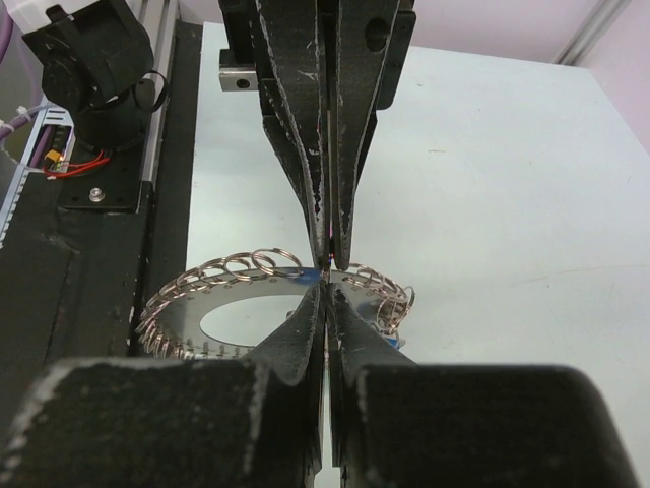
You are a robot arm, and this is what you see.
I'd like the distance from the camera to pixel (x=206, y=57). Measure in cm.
About 54.6 centimetres.
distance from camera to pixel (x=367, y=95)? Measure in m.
About 0.139 metres.
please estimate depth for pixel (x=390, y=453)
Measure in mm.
About 30 millimetres.
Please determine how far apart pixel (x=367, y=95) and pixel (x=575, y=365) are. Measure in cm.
About 40.0 centimetres.
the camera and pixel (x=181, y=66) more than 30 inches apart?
No.
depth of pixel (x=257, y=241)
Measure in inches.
About 16.1 inches.
